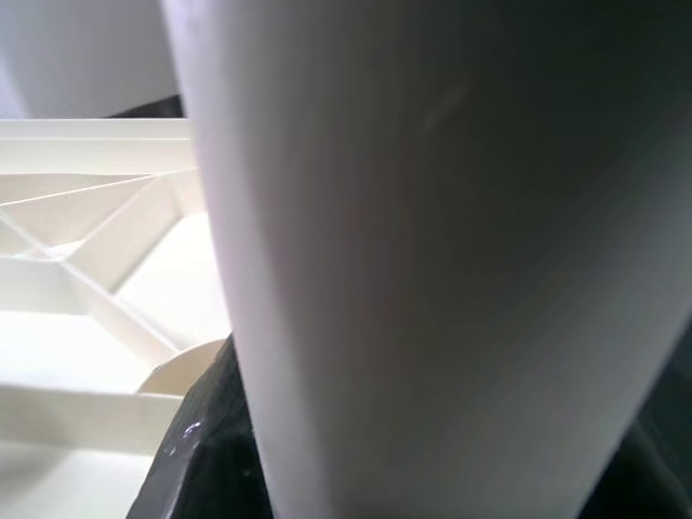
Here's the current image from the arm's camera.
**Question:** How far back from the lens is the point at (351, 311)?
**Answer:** 5.1 centimetres

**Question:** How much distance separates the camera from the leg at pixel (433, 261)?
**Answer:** 4.7 centimetres

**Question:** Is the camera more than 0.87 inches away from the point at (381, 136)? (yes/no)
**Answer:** Yes

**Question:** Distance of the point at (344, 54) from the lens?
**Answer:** 4.1 centimetres

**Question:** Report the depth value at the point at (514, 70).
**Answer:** 4.0 centimetres

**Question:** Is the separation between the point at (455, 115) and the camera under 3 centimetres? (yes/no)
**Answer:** No

